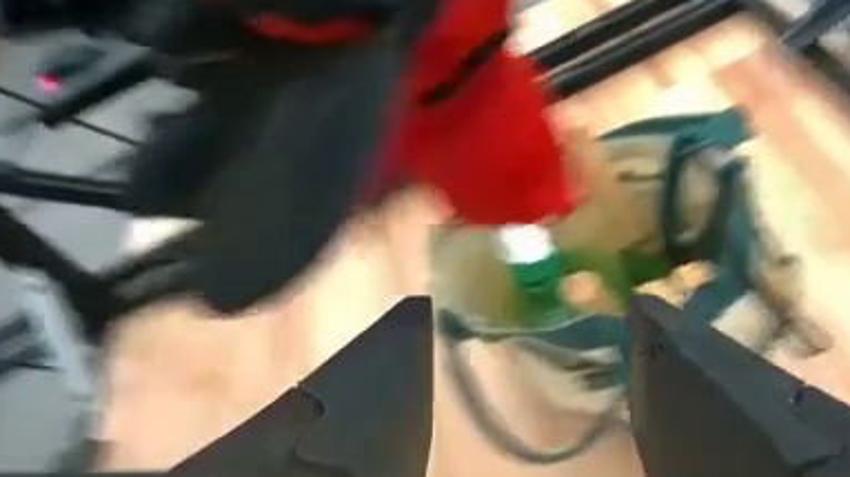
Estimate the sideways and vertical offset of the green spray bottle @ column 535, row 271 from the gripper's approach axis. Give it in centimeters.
3.1 centimeters to the right, 13.3 centimeters down
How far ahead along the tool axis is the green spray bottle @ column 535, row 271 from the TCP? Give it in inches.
11.4 inches
